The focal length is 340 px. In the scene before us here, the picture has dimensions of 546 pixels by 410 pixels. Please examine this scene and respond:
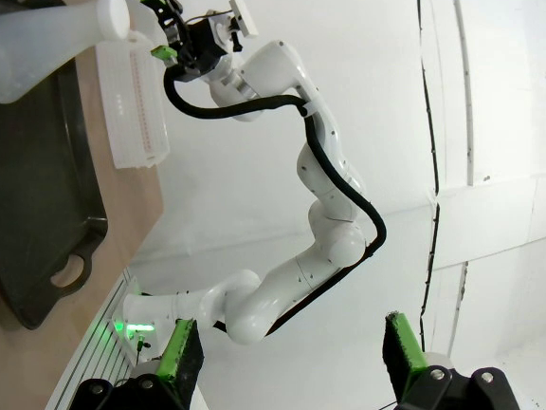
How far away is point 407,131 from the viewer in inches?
60.37

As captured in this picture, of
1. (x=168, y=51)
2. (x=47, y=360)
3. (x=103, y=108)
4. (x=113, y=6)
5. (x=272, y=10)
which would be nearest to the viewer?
(x=113, y=6)

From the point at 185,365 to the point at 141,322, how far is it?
89.6 centimetres

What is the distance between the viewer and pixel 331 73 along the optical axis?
1441mm

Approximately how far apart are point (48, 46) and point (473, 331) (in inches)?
97.40

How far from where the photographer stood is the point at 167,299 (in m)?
0.94

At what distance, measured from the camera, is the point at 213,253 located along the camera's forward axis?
1708 mm

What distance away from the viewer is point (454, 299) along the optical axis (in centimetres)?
181.9

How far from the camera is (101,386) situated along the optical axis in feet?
0.29

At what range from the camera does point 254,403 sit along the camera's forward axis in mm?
1865

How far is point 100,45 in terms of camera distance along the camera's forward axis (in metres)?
0.56

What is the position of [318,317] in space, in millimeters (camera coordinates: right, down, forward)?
(240, 587, 1725)

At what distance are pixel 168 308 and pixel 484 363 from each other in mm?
2342

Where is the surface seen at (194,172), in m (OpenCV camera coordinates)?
(-0.363, -0.153, 1.570)

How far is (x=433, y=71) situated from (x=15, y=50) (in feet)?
5.49

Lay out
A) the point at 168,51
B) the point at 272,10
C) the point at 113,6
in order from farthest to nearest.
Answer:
the point at 272,10 > the point at 168,51 > the point at 113,6

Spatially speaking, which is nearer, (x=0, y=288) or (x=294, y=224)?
(x=0, y=288)

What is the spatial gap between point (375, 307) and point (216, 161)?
44.07 inches

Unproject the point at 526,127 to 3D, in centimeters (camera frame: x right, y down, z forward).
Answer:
(144.9, -46.0, 156.4)

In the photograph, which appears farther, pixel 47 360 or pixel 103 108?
pixel 103 108

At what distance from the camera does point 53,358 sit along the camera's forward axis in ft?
1.07

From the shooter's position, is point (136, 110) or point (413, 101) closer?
point (136, 110)

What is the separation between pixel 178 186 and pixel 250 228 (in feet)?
1.32
